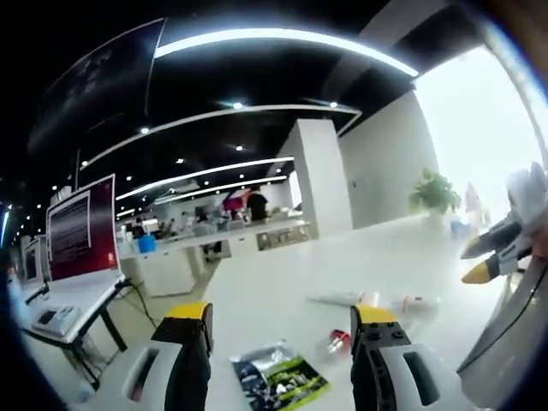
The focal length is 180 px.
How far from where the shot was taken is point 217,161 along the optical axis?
171.49 inches

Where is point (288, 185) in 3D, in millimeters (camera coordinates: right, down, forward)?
(159, -1111, 5200)

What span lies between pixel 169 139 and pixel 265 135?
6.552 feet

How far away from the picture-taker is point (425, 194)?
0.86m

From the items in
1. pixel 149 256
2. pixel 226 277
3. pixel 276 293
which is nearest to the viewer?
pixel 276 293

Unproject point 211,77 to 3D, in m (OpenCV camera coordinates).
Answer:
(-0.898, -1.834, 1.586)

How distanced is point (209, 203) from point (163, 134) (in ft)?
9.06

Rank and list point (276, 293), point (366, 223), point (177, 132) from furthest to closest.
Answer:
point (366, 223)
point (177, 132)
point (276, 293)

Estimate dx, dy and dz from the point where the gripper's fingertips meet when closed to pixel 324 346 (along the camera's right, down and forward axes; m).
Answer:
(0.080, 0.180, 0.154)

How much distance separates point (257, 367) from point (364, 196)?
3485mm

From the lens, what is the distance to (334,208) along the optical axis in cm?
292.0

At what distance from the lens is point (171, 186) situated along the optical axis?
4763 millimetres

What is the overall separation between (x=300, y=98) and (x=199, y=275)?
11.361 feet

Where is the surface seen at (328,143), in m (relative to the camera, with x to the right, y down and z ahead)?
(0.784, -1.375, 2.829)

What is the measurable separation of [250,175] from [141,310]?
14.743 feet

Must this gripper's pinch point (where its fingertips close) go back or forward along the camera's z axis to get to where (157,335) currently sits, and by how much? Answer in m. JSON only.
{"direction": "back", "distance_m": 0.065}

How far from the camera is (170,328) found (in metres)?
0.07

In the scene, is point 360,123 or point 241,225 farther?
point 241,225

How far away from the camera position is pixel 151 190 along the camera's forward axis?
15.014 feet

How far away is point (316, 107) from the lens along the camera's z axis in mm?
2423

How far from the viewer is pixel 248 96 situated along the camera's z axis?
84.40 inches

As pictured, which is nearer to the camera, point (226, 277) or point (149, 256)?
point (226, 277)

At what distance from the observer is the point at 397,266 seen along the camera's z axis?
20.72 inches

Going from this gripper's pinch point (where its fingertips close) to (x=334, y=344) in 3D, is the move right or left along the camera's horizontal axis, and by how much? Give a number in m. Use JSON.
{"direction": "right", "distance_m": 0.089}

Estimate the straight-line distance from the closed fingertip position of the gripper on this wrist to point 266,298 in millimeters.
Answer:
445

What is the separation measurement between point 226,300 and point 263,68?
2.43 metres

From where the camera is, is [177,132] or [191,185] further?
[191,185]
